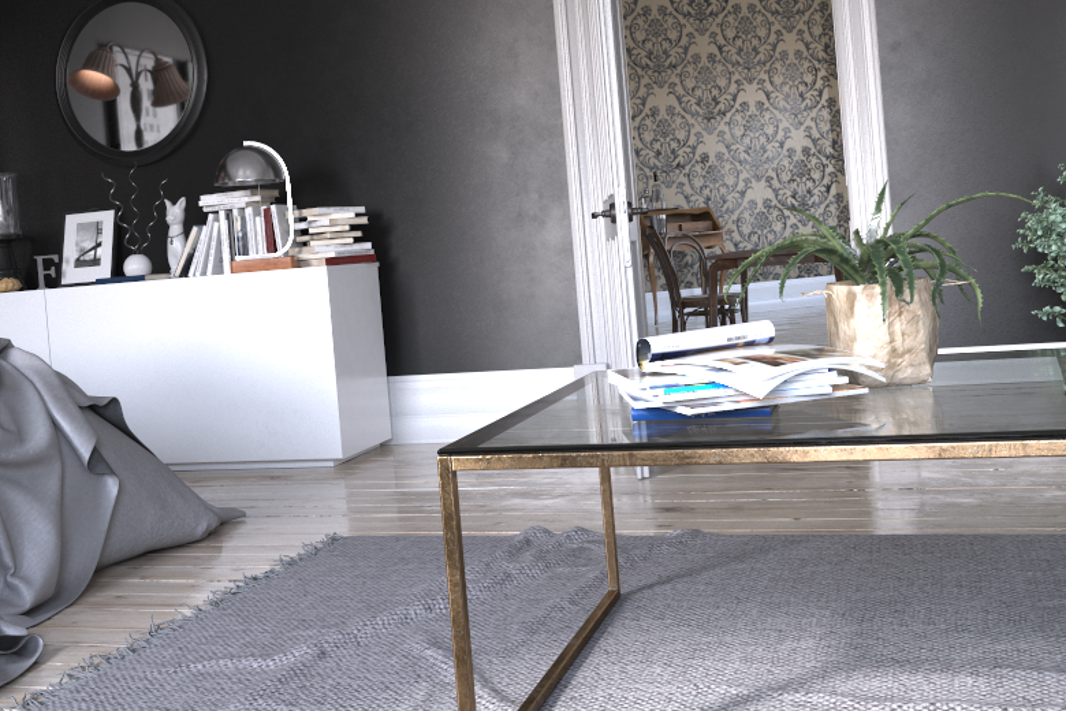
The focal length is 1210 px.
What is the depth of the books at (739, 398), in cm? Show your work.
Opposite edges: (622, 396), (833, 392)
Actual span: about 36.2 cm
Span in pixels = sqrt((833 - 622)^2 + (396 - 392)^2) = 211 px
Depth = focal length * actual span / span in pixels = 1210 * 36.2 / 211 = 207.6 cm
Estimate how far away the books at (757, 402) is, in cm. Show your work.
Opposite edges: (674, 410), (867, 387)
Actual span: about 33.4 cm
Span in pixels = sqrt((867 - 674)^2 + (410 - 387)^2) = 194 px
Depth = focal length * actual span / span in pixels = 1210 * 33.4 / 194 = 208.3 cm
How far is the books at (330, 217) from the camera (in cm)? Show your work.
Opposite edges: (306, 221), (355, 212)
Actual span: about 23.4 cm
Span in pixels = sqrt((355 - 306)^2 + (221 - 212)^2) = 50 px
Depth = focal length * actual span / span in pixels = 1210 * 23.4 / 50 = 566.3 cm
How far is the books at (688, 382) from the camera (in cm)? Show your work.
Opposite edges: (609, 379), (836, 379)
Actual span: about 39.2 cm
Span in pixels = 836 - 609 = 227 px
Depth = focal length * actual span / span in pixels = 1210 * 39.2 / 227 = 209.0 cm
